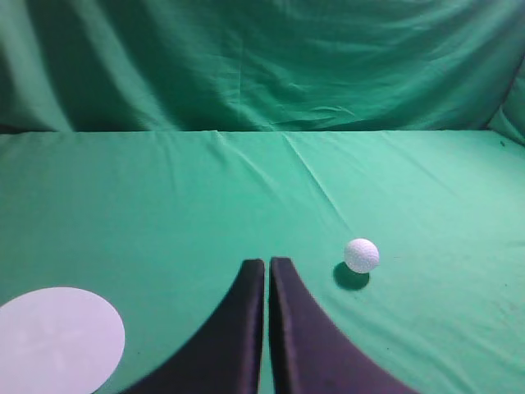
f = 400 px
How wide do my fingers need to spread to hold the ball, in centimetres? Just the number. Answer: 3.9
